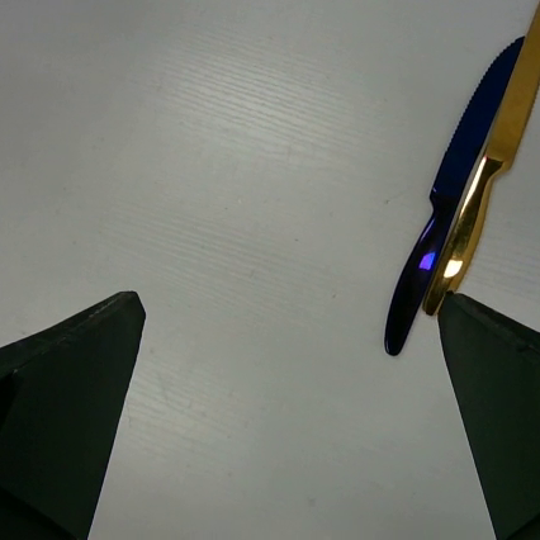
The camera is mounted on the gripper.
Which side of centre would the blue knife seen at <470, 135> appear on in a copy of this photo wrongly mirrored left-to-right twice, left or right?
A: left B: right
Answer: B
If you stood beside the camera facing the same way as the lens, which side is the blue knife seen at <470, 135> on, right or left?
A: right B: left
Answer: A
